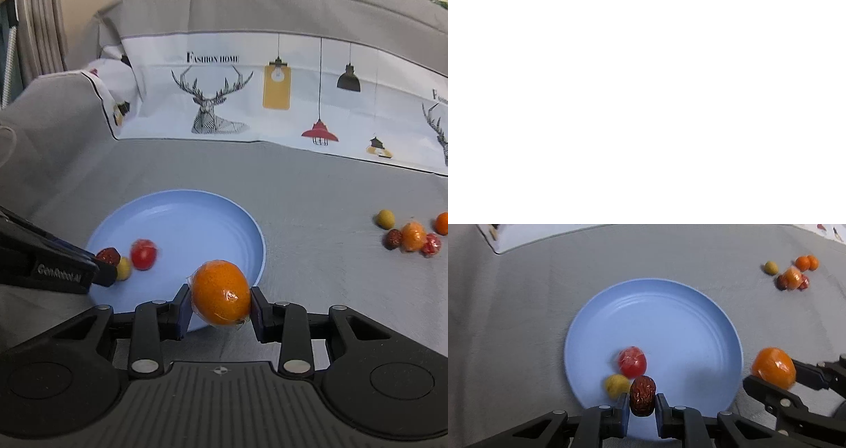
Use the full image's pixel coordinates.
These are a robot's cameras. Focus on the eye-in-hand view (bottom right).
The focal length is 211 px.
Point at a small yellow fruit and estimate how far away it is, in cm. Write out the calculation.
Location: (615, 385)
Endpoints: (606, 392), (627, 378)
Apparent size = √((627 − 606)² + (392 − 378)²) = 25 px
Real size ≈ 2.6 cm
Distance = focal length × real size / apparent size = 211 × 2.6 / 25 = 21.9 cm
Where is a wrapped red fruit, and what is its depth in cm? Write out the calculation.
Location: (632, 362)
Endpoints: (619, 368), (645, 356)
Apparent size = √((645 − 619)² + (368 − 356)²) = 29 px
Real size ≈ 2.9 cm
Distance = focal length × real size / apparent size = 211 × 2.9 / 29 = 21.1 cm
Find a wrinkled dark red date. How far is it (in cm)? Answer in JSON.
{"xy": [642, 395], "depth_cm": 14.4}
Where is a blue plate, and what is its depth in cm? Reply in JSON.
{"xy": [678, 317], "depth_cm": 26.1}
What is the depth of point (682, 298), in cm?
26.7
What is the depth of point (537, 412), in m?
0.20
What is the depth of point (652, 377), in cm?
22.6
